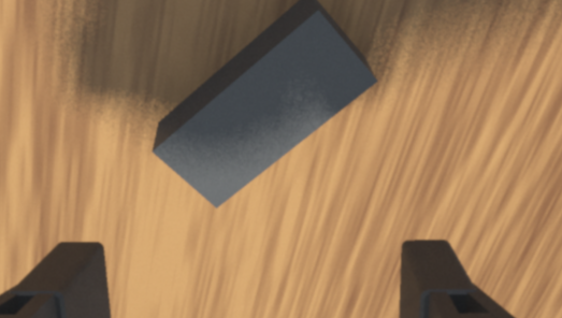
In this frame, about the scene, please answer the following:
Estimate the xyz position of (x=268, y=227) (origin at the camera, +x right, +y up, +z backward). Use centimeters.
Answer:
(-0.6, -3.2, -29.8)

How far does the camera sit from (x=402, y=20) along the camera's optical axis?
25.4cm

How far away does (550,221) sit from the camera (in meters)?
0.309

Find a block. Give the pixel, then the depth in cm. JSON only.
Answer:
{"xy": [263, 102], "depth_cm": 23.8}

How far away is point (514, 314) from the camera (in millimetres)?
338

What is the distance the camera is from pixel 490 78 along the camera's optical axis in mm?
269

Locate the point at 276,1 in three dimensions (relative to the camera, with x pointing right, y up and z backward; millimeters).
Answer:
(-2, 61, -246)

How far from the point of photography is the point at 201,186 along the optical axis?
25.3cm

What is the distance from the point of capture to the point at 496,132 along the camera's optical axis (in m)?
0.282

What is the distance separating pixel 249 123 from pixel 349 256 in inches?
4.06

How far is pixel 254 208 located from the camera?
29.2 cm

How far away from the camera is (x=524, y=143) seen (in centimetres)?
28.6
